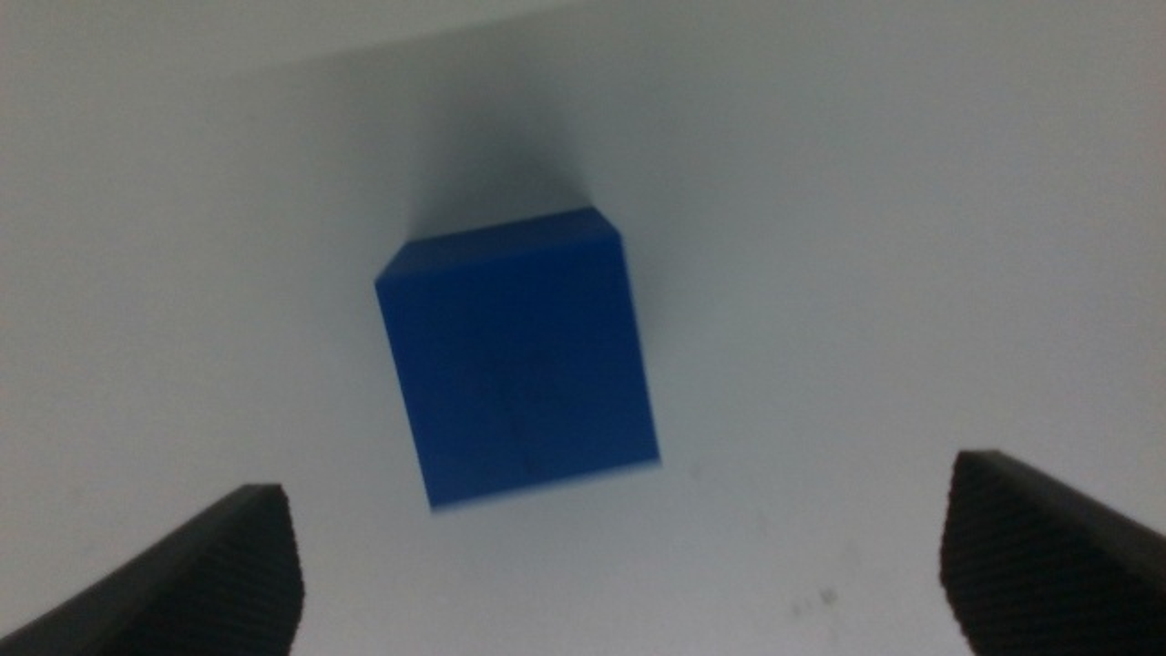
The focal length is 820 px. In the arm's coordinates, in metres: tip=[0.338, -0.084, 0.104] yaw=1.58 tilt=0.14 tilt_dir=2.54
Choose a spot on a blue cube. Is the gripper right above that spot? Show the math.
Blue cube: at (503, 297)
Going straight down, the gripper lands at: (586, 403)
Gap right in the image ~ -0.016 m
Gap up in the image ~ 0.023 m
Image right, in the arm's axes = (cos(yaw), sin(yaw)) = (cos(1.58), sin(1.58)) = (-0.009, 1.000)
Image up, in the arm's axes = (-sin(yaw), cos(yaw)) = (-1.000, -0.009)
Move = gap right * image right + gap up * image up = -0.016 * (-0.009, 1.000) + 0.023 * (-1.000, -0.009) = (-0.023, -0.016) m
New position = tip + move = (0.338, -0.084) + (-0.023, -0.016) = (0.315, -0.100) m
Length of the move = sqrt((-0.023)**2 + (-0.016)**2) = 0.028 m
Lined up (within 0.02 m)? 0.028 >= 0.02, so no
